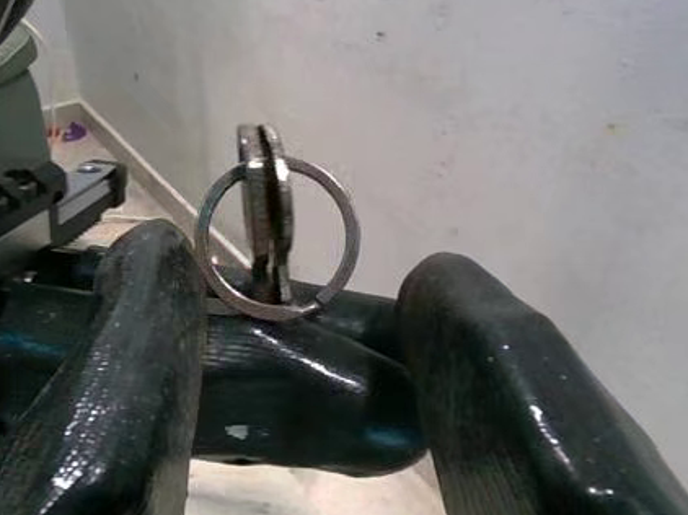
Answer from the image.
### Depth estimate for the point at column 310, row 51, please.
95.3 centimeters

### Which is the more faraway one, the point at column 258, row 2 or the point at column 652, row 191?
the point at column 258, row 2

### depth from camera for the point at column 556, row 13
65.0 centimeters

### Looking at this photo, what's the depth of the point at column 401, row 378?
10.7 centimeters

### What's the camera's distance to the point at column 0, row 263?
11.4 centimeters

